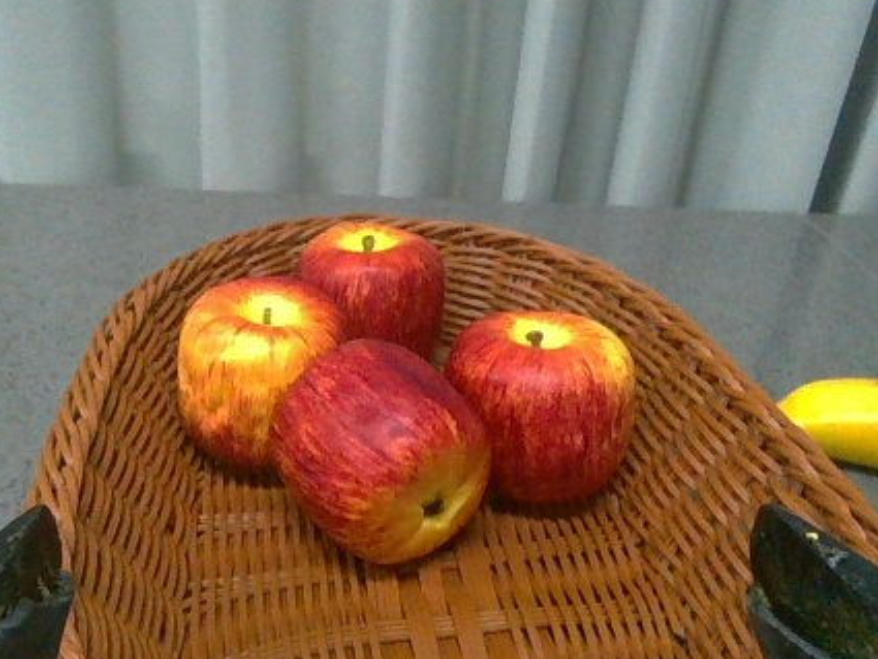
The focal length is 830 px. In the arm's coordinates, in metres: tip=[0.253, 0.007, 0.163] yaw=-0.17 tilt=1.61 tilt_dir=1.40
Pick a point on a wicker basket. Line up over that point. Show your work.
Wicker basket: pixel (131, 521)
Going straight down, the gripper lands: below the picture
Offset right in the picture ≈ -0.066 m
Offset up in the picture ≈ 0.131 m
Picture right, in the arm's axes = (cos(yaw), sin(yaw)) = (cos(-0.17), sin(-0.17)) = (0.986, -0.169)
Picture up, in the arm's axes = (-sin(yaw), cos(yaw)) = (0.169, 0.986)
Move = offset right × picture right + offset up × picture up = -0.066 × (0.986, -0.169) + 0.131 × (0.169, 0.986) = (-0.043, 0.140) m
New position = tip + move = (0.253, 0.007) + (-0.043, 0.140) = (0.210, 0.147) m
Distance to move = √((-0.043)² + 0.140²) = 0.146 m
Lined up before moving (within 0.02 m)? 0.146 ≥ 0.02, so no
